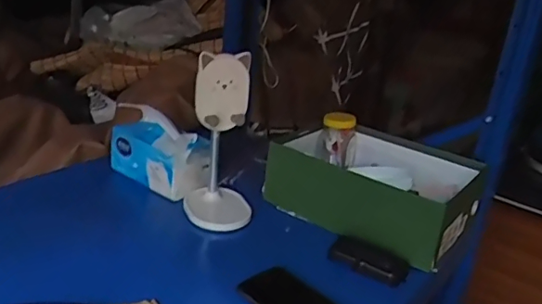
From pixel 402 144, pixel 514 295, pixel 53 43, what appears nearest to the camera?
pixel 402 144

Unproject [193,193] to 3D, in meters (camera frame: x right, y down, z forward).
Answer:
(-0.125, 0.067, 0.858)

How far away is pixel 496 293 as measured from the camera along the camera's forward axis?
1.44 m

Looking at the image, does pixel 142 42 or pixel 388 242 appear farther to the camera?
pixel 142 42

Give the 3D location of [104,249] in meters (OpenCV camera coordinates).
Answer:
(-0.255, 0.150, 0.815)

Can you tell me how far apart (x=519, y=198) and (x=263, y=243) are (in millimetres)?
912

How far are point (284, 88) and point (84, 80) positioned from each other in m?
0.55

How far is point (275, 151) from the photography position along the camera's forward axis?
0.86 metres

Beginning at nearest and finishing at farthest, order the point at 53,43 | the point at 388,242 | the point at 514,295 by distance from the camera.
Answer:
the point at 388,242 → the point at 514,295 → the point at 53,43

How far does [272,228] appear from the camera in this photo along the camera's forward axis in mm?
817

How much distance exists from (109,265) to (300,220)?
0.30 metres

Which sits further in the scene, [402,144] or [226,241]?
[402,144]

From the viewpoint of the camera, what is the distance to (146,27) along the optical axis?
1552 mm

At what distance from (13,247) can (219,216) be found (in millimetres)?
336

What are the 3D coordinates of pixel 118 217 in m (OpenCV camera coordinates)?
(-0.249, 0.107, 0.866)

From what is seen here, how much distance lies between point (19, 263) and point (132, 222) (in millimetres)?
179

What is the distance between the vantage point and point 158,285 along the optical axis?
776 millimetres

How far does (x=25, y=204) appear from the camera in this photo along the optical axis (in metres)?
0.96

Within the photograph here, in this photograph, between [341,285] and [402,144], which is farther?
[402,144]

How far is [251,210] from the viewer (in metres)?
0.85

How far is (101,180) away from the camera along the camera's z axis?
960 millimetres

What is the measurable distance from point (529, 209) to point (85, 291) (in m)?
1.13

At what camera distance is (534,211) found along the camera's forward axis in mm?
1371
